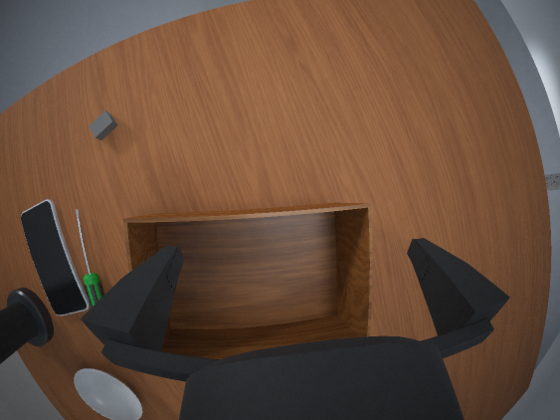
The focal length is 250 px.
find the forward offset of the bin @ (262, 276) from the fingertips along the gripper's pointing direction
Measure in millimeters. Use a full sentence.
The approach depth from the fingertips to the bin @ (262, 276) is about 116 millimeters.

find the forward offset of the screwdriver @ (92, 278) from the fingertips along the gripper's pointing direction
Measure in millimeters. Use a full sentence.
The approach depth from the fingertips to the screwdriver @ (92, 278) is about 74 millimeters.

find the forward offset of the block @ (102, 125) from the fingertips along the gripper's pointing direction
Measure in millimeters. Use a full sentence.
The approach depth from the fingertips to the block @ (102, 125) is about 170 millimeters.

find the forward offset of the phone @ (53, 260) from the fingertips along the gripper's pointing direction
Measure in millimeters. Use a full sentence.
The approach depth from the fingertips to the phone @ (53, 260) is about 79 millimeters.

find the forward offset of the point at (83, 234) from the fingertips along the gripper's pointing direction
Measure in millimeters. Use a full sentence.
The approach depth from the fingertips to the point at (83, 234) is about 112 millimeters.

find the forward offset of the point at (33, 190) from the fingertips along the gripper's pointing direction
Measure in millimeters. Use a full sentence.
The approach depth from the fingertips to the point at (33, 190) is about 127 millimeters.

